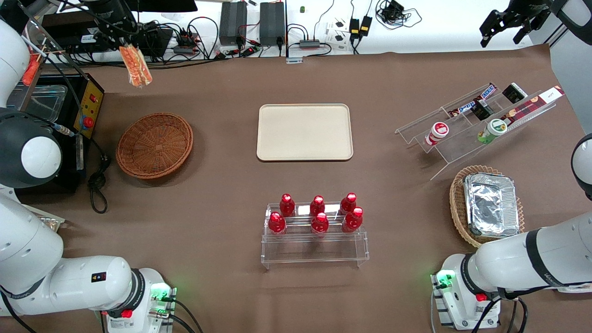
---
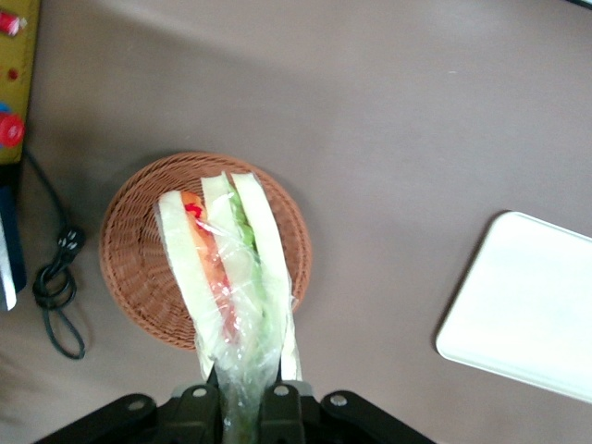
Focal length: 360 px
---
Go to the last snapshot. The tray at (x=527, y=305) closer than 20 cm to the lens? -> No.
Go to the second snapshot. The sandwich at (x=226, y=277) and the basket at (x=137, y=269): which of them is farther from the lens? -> The basket.
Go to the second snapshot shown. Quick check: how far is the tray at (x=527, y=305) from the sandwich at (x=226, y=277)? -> Around 61.2 cm.
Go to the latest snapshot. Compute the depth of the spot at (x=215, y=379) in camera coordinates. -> Around 12.7 cm.
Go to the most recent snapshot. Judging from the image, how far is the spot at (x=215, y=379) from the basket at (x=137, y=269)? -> Around 46.2 cm.
